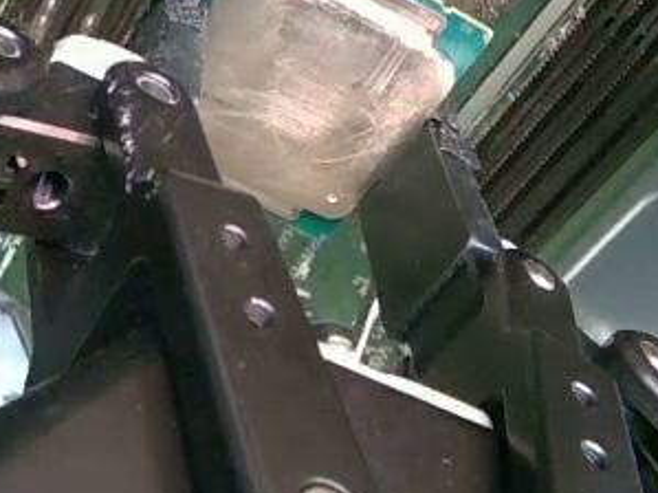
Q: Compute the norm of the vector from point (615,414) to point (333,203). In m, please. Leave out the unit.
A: 0.072
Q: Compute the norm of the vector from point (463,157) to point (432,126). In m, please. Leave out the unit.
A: 0.008
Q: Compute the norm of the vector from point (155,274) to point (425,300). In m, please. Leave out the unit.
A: 0.055
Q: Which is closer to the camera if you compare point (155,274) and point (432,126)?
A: point (155,274)
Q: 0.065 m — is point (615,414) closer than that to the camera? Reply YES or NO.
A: NO.
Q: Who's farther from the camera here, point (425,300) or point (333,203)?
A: point (333,203)
